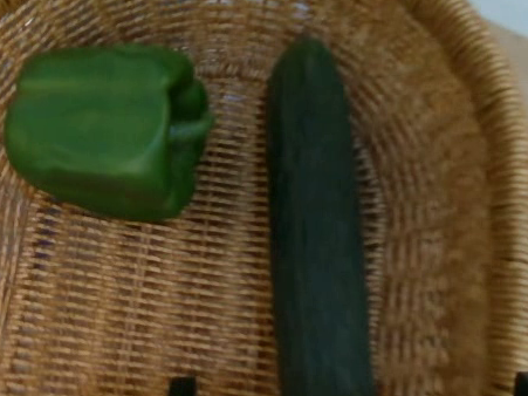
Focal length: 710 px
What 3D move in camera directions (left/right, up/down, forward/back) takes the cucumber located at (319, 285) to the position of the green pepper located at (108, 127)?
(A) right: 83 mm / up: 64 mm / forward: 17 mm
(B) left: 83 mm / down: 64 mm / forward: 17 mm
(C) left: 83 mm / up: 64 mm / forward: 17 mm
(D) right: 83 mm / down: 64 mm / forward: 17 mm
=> (C)
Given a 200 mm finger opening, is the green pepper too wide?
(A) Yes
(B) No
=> (B)
